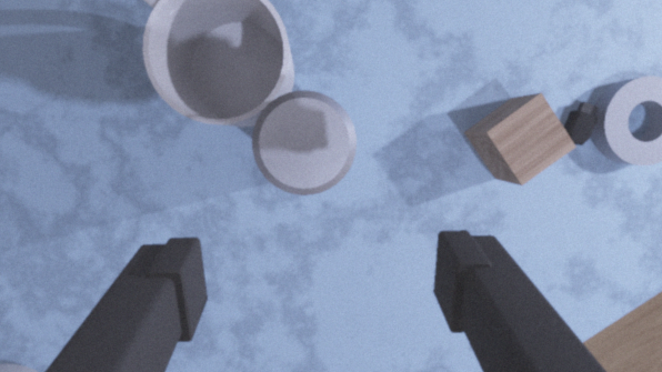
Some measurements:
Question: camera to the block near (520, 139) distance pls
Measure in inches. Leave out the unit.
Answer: 12.6

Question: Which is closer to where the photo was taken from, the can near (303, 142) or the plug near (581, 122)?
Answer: can

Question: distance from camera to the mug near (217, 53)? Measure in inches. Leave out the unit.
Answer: 13.5

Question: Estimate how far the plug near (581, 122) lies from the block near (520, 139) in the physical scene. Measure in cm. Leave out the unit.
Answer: 7.2

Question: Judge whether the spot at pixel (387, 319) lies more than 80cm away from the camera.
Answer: No

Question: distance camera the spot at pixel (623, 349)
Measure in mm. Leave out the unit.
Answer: 1090

